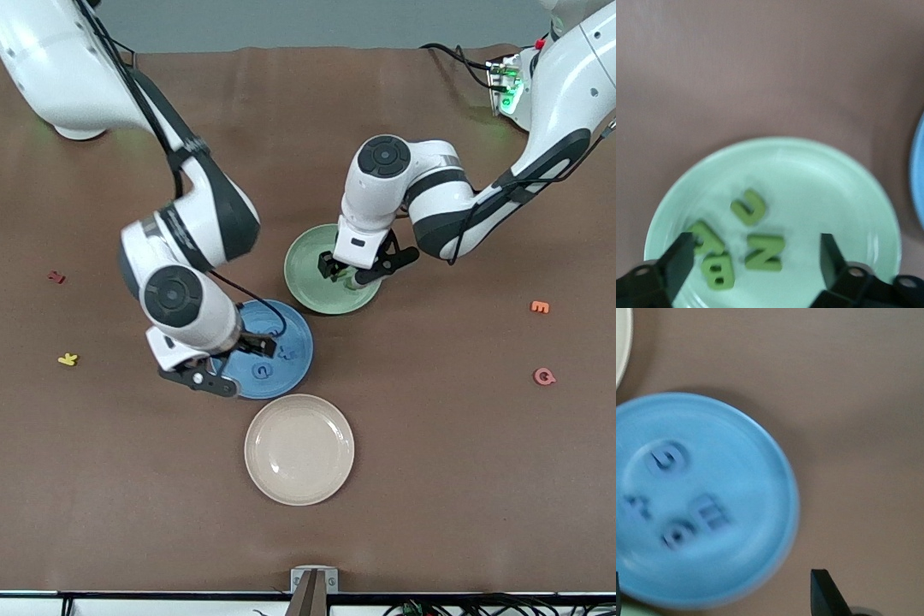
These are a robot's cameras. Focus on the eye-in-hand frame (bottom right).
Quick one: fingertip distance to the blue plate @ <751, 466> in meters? approximately 0.14 m
